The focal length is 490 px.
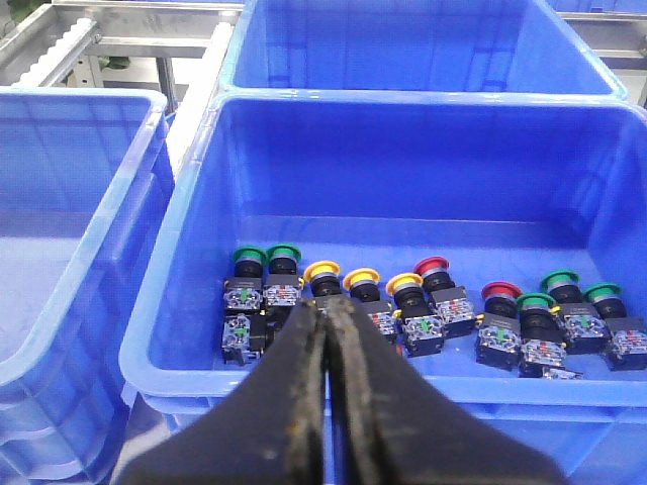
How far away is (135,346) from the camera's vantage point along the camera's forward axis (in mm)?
282

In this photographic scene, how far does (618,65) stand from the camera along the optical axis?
1110 millimetres

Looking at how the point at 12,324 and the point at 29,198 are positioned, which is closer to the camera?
the point at 12,324

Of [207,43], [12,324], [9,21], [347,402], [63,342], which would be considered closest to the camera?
[347,402]

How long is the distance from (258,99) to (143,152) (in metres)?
0.129

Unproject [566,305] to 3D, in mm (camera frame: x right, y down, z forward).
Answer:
(229, 81, 472)

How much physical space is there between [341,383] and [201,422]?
0.031m

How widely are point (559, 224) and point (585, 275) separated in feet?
0.255

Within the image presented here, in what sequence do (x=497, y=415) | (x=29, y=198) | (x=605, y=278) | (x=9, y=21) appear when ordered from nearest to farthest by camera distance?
(x=497, y=415), (x=605, y=278), (x=29, y=198), (x=9, y=21)

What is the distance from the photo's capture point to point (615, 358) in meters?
0.444

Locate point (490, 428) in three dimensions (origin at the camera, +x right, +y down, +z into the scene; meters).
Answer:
(0.022, 0.027, 0.065)

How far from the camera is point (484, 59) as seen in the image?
2.597 feet

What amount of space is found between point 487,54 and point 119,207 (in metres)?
0.636

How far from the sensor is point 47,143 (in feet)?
1.734

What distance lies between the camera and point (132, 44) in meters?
1.096

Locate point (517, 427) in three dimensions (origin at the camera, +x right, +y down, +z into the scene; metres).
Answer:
(0.116, 0.125, 0.300)

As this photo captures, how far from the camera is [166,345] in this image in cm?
31.5

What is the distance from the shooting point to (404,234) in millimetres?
580

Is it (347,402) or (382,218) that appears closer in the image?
(347,402)

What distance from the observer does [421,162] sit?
542mm

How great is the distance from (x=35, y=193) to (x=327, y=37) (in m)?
0.469

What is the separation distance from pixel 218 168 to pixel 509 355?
1.029 ft

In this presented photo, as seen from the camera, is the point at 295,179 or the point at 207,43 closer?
the point at 295,179
